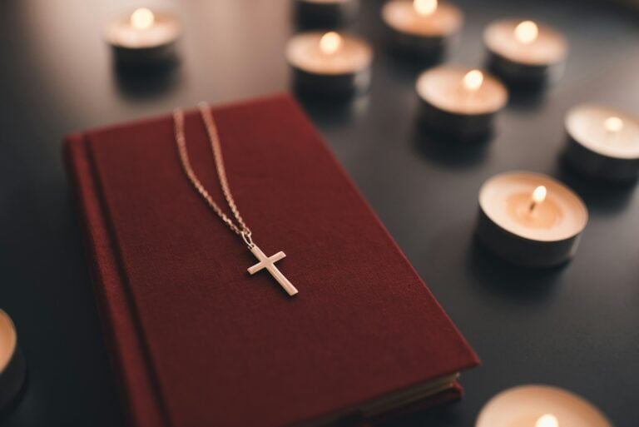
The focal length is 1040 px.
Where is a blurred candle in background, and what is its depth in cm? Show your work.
Location: (459, 101)
Opposite edges: (417, 91), (502, 107)
Size in the image = sqrt((502 - 417)^2 + (107 - 91)^2) = 86 px
Real size ≈ 3.5 cm
Distance = focal length * real size / size in the image = 1040 * 3.5 / 86 = 42.3 cm
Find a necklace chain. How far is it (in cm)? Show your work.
Location: (218, 168)
Opposite edges: (180, 110), (250, 248)
Size in the image = sqrt((250 - 180)^2 + (248 - 110)^2) = 155 px
Real size ≈ 5.6 cm
Distance = focal length * real size / size in the image = 1040 * 5.6 / 155 = 37.6 cm
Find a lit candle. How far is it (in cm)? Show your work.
Location: (530, 219)
Opposite edges: (479, 201), (580, 235)
Size in the image = sqrt((580 - 479)^2 + (235 - 201)^2) = 107 px
Real size ≈ 3.6 cm
Distance = focal length * real size / size in the image = 1040 * 3.6 / 107 = 35.0 cm
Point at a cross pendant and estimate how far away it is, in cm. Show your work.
Location: (271, 268)
Opposite edges: (250, 245), (296, 293)
Size in the image = sqrt((296 - 250)^2 + (293 - 245)^2) = 66 px
Real size ≈ 2.1 cm
Distance = focal length * real size / size in the image = 1040 * 2.1 / 66 = 33.1 cm
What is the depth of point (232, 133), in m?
0.387
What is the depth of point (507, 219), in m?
0.359
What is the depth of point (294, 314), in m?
0.321
